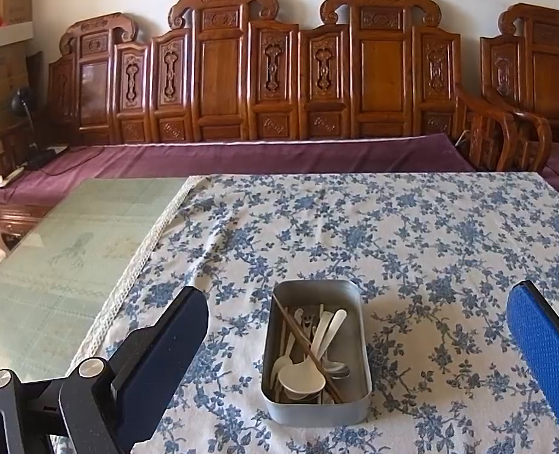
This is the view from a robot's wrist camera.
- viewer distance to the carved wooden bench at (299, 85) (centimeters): 150
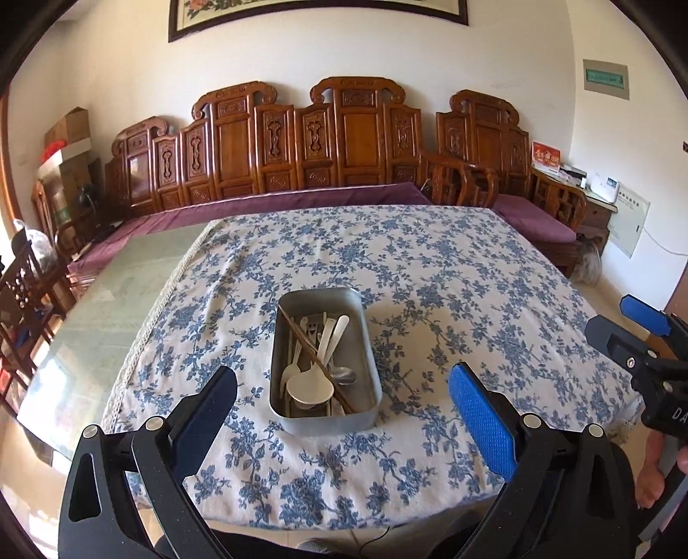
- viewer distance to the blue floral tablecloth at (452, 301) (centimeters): 46
